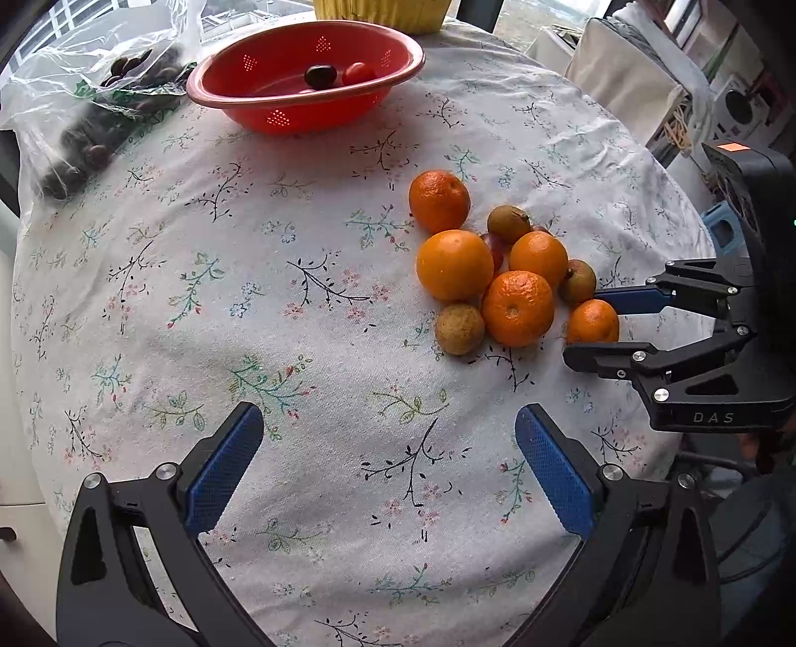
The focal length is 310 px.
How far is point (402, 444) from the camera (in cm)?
14.0
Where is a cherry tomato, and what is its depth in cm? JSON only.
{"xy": [357, 72], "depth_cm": 20.7}
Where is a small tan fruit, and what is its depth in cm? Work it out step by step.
Position in the image: (460, 329)
Edge pixels: (459, 303), (459, 355)
Apparent span = 355 - 303 = 52 px
Actual span: about 2.5 cm
Depth = focal length * actual span / apparent span = 310 * 2.5 / 52 = 14.9 cm
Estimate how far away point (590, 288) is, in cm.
15.8
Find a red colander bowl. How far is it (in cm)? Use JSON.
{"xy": [252, 79], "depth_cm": 21.2}
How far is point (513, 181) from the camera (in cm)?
20.7
